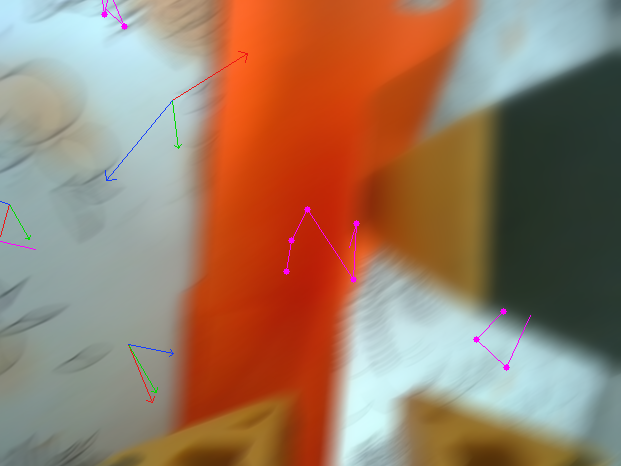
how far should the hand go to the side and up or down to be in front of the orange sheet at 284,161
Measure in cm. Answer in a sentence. I'd say 1.6 centimetres to the left and 4.7 centimetres up.
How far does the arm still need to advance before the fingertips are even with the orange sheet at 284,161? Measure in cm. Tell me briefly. Approx. 3.9 centimetres.
